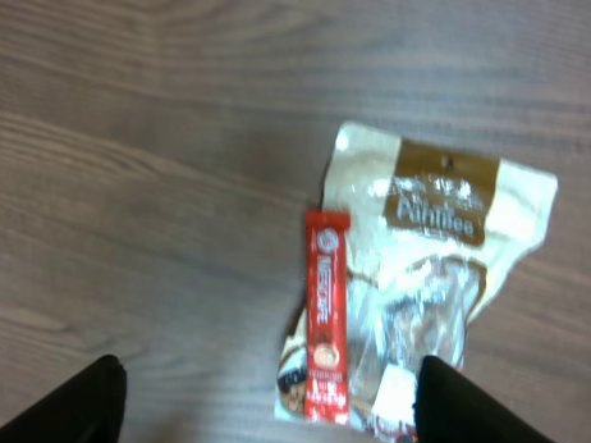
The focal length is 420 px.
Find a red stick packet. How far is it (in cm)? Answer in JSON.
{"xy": [325, 407], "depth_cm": 30.9}
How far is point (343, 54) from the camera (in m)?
0.286
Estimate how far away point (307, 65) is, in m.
0.290
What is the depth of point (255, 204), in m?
0.316
